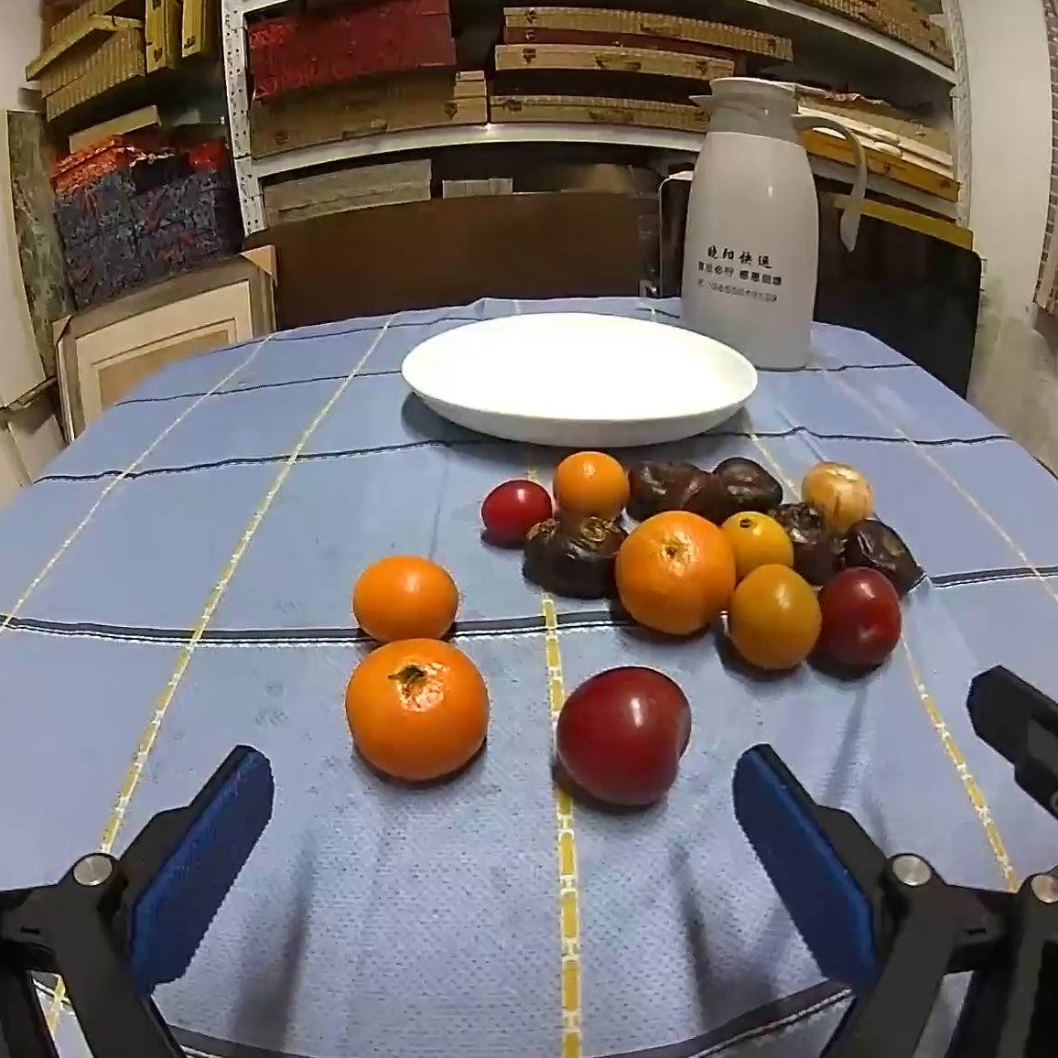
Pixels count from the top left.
1. Is the width of the large orange at pixel column 674, row 565 too great for fingers that open to 2 centimeters?
Yes.
2. In the picture, would the tall white thermos jug be moved right or left to get to the white plate at pixel column 567, row 379?
Left.
3. The red apple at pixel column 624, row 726 stays put; to reach it, must the white plate at pixel column 567, row 379 move farther from the camera or closer to it?
Closer.
4. For the tall white thermos jug to reach the red apple, which depth direction relative to the camera is needed: farther or closer?
Closer.
5. Tell me whether the red apple needs to go down or up in the image to reach the tall white thermos jug.
Up.
6. What 3D move in camera directions (left/right, up/down, forward/back) takes the large orange at pixel column 674, row 565 to the position of the tall white thermos jug at pixel column 750, row 251? Round it.
Right: 16 centimeters, up: 30 centimeters and forward: 21 centimeters.
7. Given a maximum jaw aperture of 7.7 centimeters, is the red apple too wide to be grasped between the jaws?
No.
